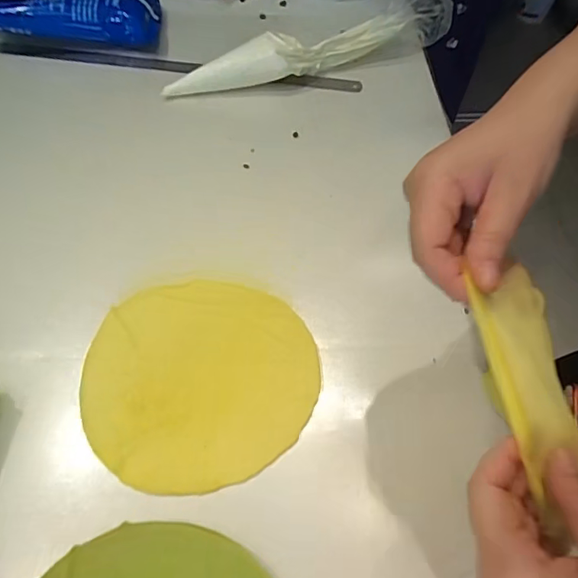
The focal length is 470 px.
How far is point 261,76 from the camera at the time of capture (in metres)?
0.62

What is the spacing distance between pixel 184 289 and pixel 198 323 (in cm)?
4.1

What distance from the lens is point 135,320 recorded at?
432mm

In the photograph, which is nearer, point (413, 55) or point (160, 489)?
point (160, 489)

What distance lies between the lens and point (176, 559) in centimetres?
31.6

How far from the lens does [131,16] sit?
670 mm

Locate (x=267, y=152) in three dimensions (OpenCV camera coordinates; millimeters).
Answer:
(-26, -164, 573)

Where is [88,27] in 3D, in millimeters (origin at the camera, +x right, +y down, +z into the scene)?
(-274, -356, 658)

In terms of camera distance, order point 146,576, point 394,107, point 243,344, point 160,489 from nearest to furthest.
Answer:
point 146,576 → point 160,489 → point 243,344 → point 394,107

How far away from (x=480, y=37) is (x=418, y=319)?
1058 millimetres

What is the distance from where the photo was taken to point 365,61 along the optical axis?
26.87 inches

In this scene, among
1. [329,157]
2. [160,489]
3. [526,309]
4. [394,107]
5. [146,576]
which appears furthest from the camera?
[394,107]

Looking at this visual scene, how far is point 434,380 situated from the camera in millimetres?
406

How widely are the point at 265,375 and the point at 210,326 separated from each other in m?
0.07

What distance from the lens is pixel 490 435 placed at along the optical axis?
1.214 ft

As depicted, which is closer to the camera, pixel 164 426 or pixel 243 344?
pixel 164 426

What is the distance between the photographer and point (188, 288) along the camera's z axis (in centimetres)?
45.0

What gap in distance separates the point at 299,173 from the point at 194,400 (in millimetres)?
300

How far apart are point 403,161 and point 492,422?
32.9 centimetres

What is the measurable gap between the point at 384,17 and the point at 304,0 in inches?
6.73

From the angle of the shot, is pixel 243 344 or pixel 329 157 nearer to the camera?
pixel 243 344

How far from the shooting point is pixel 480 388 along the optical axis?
395 mm

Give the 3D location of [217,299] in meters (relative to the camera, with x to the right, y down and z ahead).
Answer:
(-0.069, 0.011, 0.444)
